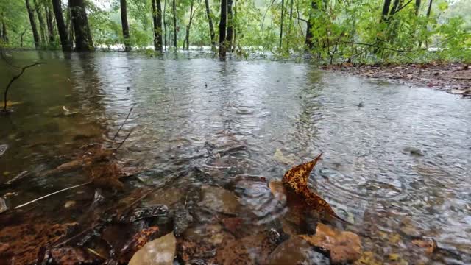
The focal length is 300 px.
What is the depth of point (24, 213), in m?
0.42
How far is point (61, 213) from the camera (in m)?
0.43
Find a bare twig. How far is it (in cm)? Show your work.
Position in the image: (51, 194)
Opposite edges: (15, 207), (90, 181)
Size in the image = sqrt((90 - 15)^2 + (207 - 181)^2) = 79 px
True size: about 12.2 cm
Depth = focal length * true size / size in the image = 300 * 12.2 / 79 = 46.3 cm
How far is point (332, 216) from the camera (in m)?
0.43
